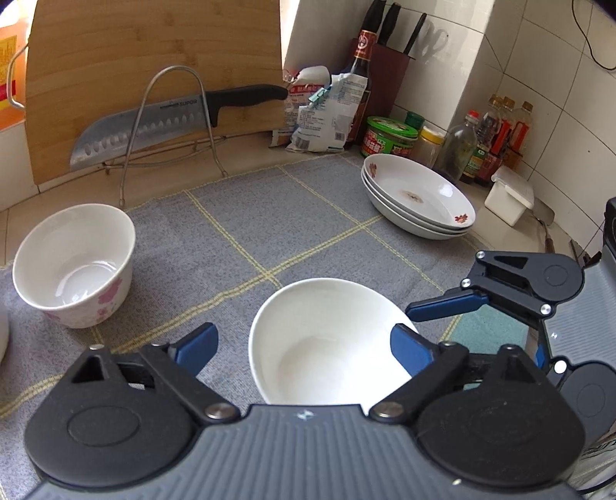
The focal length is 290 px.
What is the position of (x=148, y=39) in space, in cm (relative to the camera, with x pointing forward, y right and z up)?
(21.7, -17.8, 24.9)

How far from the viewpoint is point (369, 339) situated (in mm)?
191

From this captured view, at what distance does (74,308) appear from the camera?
0.131 m

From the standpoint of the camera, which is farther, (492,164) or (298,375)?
(492,164)

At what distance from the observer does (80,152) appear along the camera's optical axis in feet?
0.695

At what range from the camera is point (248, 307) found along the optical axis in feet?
0.736

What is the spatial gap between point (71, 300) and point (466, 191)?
70.1cm

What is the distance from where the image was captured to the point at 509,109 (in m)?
0.504

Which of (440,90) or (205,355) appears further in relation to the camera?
(440,90)

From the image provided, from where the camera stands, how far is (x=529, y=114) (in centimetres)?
57.3

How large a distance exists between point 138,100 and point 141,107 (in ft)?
0.063

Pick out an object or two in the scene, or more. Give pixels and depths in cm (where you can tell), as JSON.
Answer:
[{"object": "wooden cutting board", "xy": [154, 49], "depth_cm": 22.8}, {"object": "plain white bowl", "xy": [327, 342], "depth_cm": 19.5}, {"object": "flowered bowl", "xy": [73, 265], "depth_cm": 19.2}, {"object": "wire rack", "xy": [135, 124]}, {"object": "grey checked mat", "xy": [269, 215], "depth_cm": 32.0}]

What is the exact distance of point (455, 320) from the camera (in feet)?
0.870

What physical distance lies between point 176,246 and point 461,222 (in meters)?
0.364

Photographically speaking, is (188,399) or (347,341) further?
(347,341)

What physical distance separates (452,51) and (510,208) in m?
0.355

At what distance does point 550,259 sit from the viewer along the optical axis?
138 mm

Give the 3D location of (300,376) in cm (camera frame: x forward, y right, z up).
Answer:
(18.0, -0.3, -7.9)
